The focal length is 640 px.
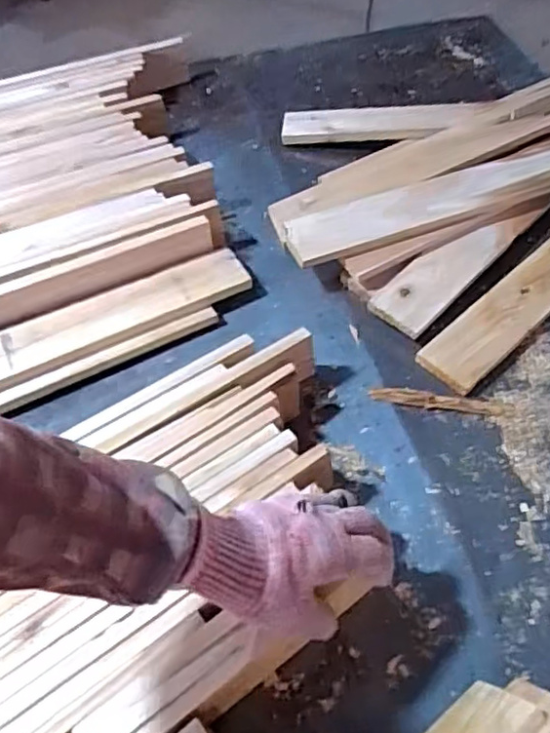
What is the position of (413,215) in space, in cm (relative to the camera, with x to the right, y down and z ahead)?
(16.2, -17.6, 73.1)

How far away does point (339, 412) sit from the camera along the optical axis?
65.9cm

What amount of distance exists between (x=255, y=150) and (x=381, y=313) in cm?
35.5

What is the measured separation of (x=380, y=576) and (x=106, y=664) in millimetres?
206

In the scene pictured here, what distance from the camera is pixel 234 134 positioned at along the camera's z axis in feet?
3.096

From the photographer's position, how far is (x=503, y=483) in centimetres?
60.4

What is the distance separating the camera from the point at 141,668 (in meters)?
0.472

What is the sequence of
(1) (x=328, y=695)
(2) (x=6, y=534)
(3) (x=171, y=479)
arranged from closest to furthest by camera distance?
(2) (x=6, y=534) < (3) (x=171, y=479) < (1) (x=328, y=695)

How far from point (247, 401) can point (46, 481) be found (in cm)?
27.8

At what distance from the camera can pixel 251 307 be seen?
74.0 centimetres

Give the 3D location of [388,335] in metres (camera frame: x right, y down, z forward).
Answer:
(0.126, -0.034, 0.702)

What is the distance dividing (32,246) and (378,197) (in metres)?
0.400

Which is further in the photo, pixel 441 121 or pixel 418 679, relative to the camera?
pixel 441 121

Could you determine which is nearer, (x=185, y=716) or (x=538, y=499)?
(x=185, y=716)

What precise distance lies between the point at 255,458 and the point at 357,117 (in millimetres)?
571

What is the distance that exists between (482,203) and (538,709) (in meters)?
0.534

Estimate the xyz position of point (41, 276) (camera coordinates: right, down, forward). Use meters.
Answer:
(-0.253, -0.099, 0.717)

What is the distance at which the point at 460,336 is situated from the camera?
68.7 cm

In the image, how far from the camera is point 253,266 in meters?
0.790

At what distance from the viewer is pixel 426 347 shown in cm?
68.5

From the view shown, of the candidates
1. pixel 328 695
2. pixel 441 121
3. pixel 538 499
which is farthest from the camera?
pixel 441 121

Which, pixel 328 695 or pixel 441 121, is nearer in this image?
pixel 328 695

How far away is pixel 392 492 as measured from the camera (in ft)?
1.984
